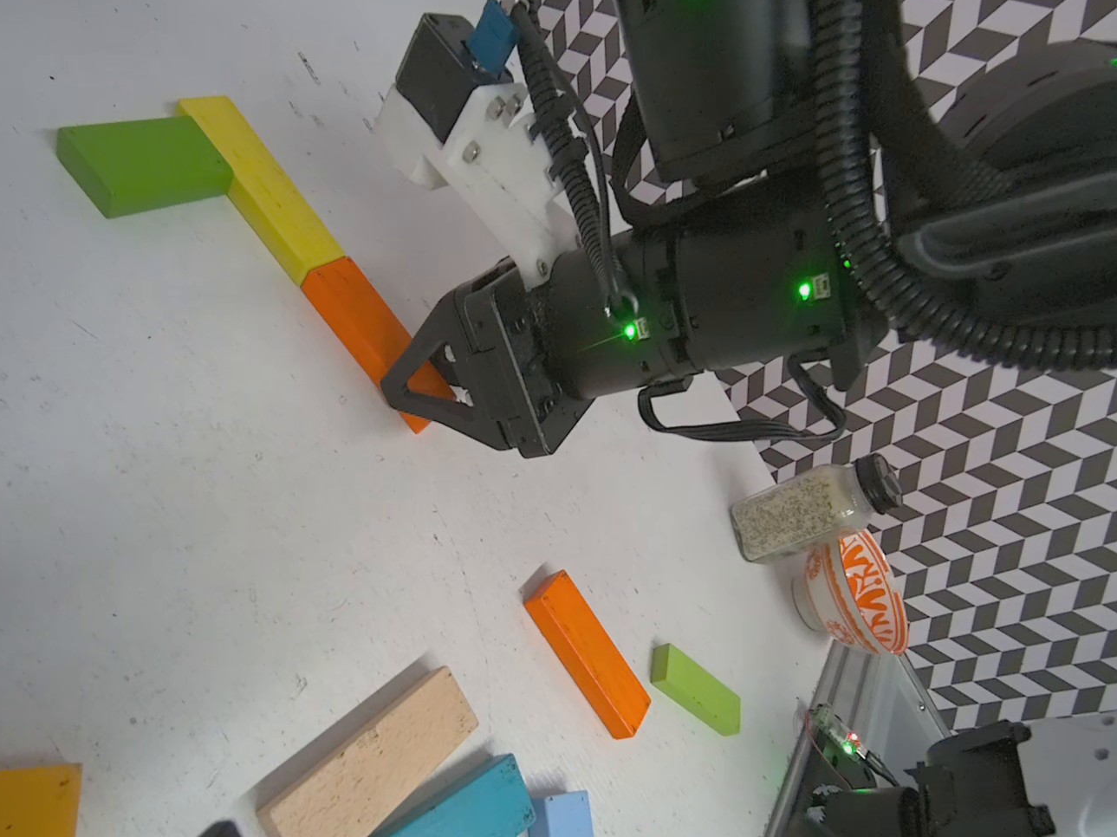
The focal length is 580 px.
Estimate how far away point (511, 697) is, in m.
0.291
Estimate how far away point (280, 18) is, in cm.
35.9
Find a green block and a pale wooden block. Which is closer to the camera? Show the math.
Green block: at (140, 164), depth: about 24.5 cm
Pale wooden block: at (337, 803), depth: about 21.1 cm
Comparison: 21.1 < 24.5
Closer: pale wooden block
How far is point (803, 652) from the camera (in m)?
0.493
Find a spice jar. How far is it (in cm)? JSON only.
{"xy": [816, 507], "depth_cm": 43.7}
